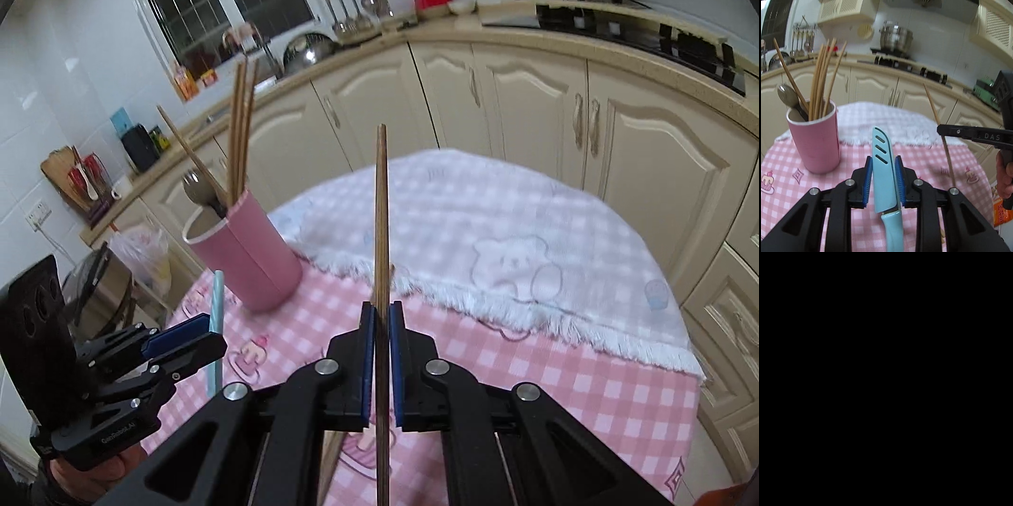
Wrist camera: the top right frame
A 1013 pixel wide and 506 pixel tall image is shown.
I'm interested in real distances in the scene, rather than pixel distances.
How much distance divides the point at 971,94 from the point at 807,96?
154.0cm

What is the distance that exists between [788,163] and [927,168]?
0.959 feet

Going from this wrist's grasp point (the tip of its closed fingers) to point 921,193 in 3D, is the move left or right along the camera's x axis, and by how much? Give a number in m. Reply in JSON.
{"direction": "right", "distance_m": 0.028}

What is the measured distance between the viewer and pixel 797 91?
15.0cm

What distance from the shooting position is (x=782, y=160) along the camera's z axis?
6.58 inches

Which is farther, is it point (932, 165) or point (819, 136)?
point (932, 165)

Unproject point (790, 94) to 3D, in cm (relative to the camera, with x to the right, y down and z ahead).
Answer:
(-15.2, -5.1, 13.9)

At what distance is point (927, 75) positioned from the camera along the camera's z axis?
2.965 ft

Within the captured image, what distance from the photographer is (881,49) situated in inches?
33.32

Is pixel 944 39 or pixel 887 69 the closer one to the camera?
pixel 887 69

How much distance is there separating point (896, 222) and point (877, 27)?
1607 millimetres

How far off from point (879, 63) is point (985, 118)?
2.966 ft

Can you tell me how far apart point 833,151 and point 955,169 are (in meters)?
0.271

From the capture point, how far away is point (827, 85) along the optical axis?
40.77 inches

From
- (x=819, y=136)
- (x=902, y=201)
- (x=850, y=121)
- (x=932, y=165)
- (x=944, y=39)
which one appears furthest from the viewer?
(x=944, y=39)

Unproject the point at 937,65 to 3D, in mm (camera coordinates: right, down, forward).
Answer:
(533, -647, 1067)

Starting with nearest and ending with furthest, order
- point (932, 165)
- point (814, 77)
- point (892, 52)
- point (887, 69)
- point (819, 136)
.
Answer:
point (819, 136) → point (814, 77) → point (932, 165) → point (887, 69) → point (892, 52)

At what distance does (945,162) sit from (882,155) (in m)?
0.213

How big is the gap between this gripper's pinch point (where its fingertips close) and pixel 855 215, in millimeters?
103

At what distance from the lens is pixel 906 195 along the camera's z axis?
6.9 cm

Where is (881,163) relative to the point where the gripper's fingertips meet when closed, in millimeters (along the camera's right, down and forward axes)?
(-1, -2, -17)

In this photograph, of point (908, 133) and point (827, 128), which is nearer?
point (827, 128)

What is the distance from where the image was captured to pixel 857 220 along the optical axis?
0.425ft

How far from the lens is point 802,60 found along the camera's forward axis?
778 millimetres

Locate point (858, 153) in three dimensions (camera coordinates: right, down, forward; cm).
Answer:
(-5.8, 5.7, 24.0)

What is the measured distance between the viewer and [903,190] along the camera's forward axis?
2.92 inches

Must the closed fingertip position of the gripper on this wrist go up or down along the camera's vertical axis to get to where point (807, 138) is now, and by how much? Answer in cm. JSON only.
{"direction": "up", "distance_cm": 2.2}
